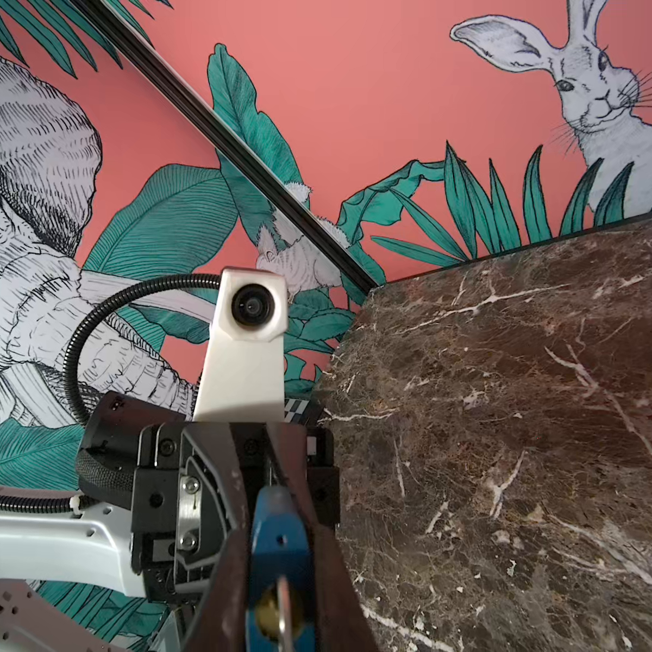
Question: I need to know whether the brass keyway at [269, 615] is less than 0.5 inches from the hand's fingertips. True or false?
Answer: false

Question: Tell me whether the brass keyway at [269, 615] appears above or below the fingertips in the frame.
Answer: below

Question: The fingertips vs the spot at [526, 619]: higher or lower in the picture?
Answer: higher

